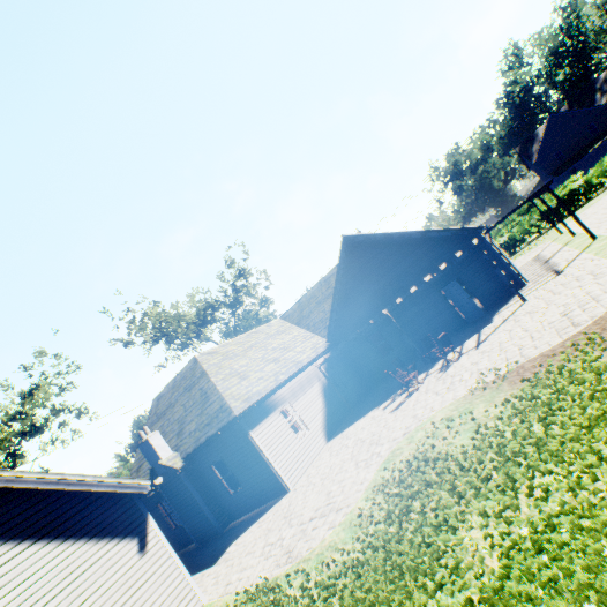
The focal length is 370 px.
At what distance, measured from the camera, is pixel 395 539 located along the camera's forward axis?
608 cm

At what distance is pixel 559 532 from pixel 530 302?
12085 millimetres

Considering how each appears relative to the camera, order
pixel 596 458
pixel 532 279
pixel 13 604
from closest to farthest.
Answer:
pixel 596 458 → pixel 13 604 → pixel 532 279

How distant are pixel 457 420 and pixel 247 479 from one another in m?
9.18

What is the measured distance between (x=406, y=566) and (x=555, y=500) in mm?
2308

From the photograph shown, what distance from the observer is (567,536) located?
4083 millimetres

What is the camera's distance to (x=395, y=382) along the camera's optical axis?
60.5ft

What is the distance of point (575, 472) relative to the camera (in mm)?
4880

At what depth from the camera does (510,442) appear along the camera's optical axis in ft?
21.1

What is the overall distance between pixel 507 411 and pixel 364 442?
6.03 meters

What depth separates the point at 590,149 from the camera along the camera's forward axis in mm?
55864

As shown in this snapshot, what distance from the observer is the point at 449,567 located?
4685 millimetres

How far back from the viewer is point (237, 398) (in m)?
15.2

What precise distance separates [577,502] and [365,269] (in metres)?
17.3

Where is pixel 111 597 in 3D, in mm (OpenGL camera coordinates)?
(-4481, -6854, -8071)

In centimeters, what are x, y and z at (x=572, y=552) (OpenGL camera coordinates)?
(279, -260, -379)

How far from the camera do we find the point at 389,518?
6.88m

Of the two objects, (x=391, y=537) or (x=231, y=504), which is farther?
(x=231, y=504)

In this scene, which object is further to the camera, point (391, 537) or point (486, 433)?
point (486, 433)

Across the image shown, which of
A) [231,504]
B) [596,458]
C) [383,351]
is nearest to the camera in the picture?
[596,458]

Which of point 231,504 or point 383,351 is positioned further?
point 383,351

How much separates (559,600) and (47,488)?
978 centimetres

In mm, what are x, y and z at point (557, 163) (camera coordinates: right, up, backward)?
(40163, 21914, -61253)
